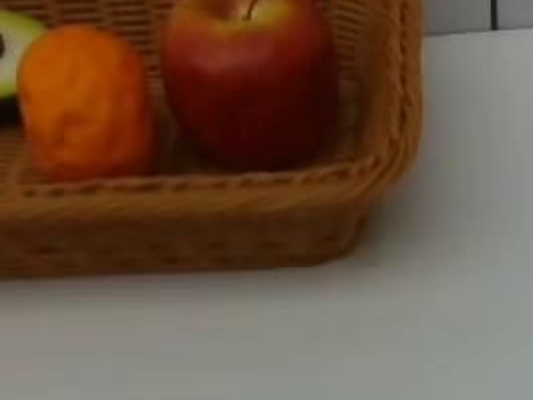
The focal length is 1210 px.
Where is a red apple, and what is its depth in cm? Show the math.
Pixel: (246, 47)
Endpoints: (161, 73), (336, 73)
Size in the image = 336 − 161 = 175 px
Physical size ≈ 7.9 cm
Depth = focal length × physical size / size in the image = 1210 × 7.9 / 175 = 54.6 cm
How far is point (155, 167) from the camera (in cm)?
58.0
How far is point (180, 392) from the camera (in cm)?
50.4
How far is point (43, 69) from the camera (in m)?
0.523
